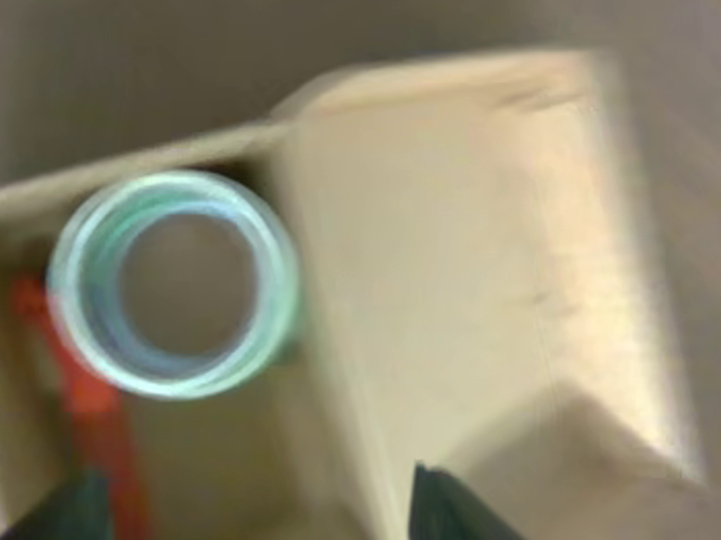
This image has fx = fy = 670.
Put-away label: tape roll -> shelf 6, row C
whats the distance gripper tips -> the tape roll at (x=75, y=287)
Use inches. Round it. 7 inches
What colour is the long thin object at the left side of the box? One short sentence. It is red.
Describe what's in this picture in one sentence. A blurry view from above of an open cardboard box holding a pale greenish roll of tape and a long red object, with dark gripper tips at the bottom edge.
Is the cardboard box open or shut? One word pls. Open
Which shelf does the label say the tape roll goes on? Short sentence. It goes on shelf 6.
